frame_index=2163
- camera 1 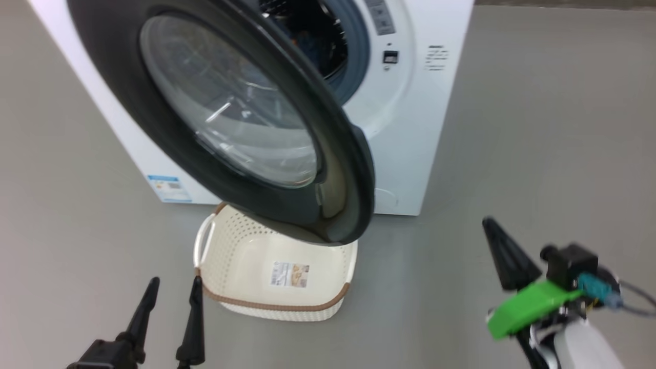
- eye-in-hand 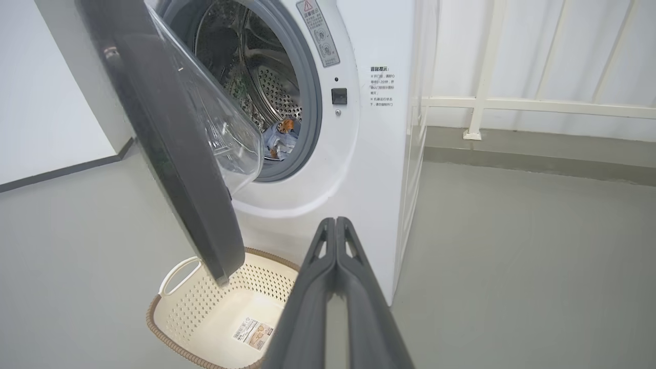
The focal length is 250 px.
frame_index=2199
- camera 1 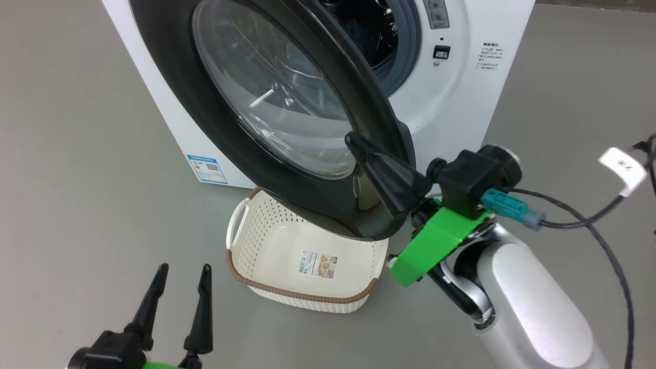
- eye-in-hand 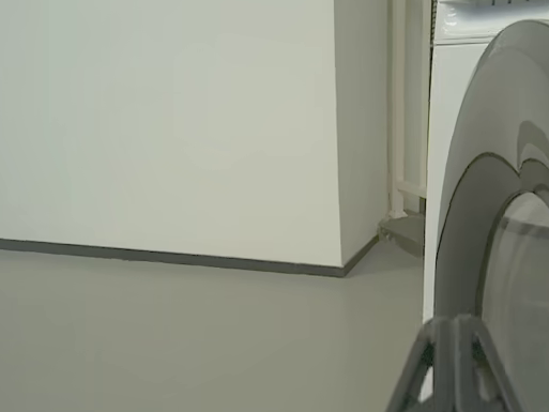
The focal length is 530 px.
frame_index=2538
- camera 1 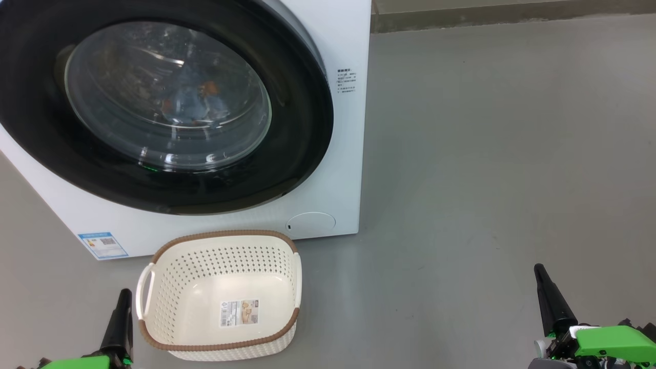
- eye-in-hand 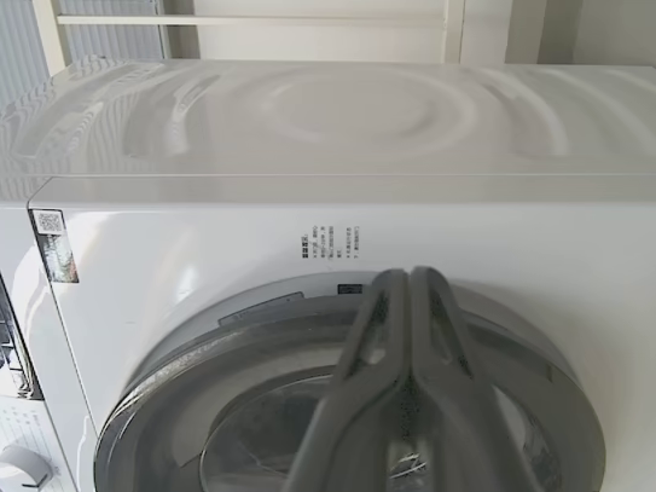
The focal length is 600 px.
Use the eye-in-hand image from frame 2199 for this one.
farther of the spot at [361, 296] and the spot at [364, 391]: The spot at [361, 296].
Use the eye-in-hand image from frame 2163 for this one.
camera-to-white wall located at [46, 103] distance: 1.127 meters.
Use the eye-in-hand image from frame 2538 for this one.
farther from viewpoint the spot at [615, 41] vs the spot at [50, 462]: The spot at [615, 41].
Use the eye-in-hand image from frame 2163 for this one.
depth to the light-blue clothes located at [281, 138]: 0.530 meters.
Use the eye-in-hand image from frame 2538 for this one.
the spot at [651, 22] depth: 0.797 meters.
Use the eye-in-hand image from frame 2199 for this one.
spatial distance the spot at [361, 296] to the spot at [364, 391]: 0.467 meters.
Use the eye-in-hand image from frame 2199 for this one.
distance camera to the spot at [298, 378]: 1.158 meters.
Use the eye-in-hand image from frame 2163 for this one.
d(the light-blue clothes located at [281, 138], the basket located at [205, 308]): 0.424 meters.
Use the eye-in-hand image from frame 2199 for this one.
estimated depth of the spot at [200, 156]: 1.677 meters.
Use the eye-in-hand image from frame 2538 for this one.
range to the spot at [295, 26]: 1.124 meters.
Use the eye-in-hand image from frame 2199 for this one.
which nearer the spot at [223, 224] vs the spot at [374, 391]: The spot at [374, 391].
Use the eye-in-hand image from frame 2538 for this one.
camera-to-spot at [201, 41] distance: 1.163 meters.
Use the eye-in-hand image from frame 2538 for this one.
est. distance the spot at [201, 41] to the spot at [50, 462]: 0.856 meters.
